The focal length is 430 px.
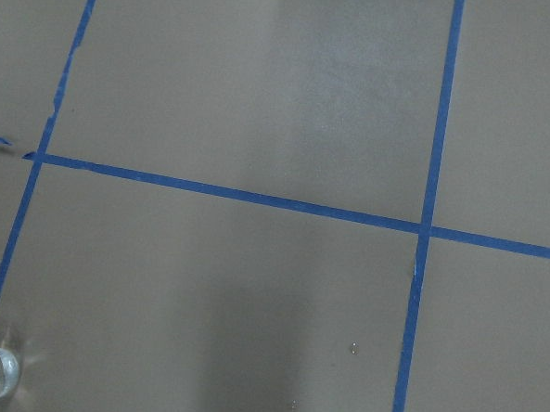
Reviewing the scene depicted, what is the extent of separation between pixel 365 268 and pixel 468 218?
10.8 centimetres

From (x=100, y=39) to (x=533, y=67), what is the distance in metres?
0.457

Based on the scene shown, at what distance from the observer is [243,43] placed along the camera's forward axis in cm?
46.0

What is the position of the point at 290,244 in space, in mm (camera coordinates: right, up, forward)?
(15, -37, 414)

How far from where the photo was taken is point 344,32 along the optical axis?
17.84 inches

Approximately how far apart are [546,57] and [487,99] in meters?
0.076

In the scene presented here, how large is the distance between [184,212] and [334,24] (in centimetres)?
25.4

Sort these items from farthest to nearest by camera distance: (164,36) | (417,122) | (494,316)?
(164,36), (417,122), (494,316)

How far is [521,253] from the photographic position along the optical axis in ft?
1.304

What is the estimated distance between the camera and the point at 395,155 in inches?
16.68

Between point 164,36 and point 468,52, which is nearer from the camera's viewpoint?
point 468,52

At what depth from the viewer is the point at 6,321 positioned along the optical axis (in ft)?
1.377

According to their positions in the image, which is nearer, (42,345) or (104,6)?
(42,345)

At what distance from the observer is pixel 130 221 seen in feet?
1.412

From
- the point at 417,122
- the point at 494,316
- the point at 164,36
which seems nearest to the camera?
the point at 494,316

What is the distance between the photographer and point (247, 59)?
0.456 m

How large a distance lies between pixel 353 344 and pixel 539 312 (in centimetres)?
16.9

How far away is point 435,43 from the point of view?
44.4 centimetres

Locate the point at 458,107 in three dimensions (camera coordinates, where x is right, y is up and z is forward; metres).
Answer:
(0.183, 0.098, 0.429)

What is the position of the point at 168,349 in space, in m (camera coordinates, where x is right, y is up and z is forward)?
(-0.101, -0.135, 0.404)

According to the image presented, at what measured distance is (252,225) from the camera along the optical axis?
42.1 centimetres

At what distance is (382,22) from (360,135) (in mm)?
127
